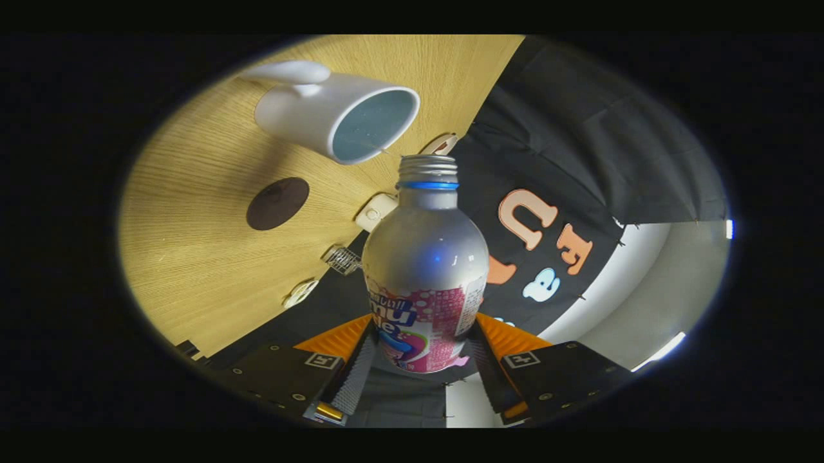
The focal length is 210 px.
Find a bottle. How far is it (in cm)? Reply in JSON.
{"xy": [425, 261], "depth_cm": 8.7}
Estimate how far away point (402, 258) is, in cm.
8.9
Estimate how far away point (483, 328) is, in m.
0.11
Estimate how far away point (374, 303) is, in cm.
10.6
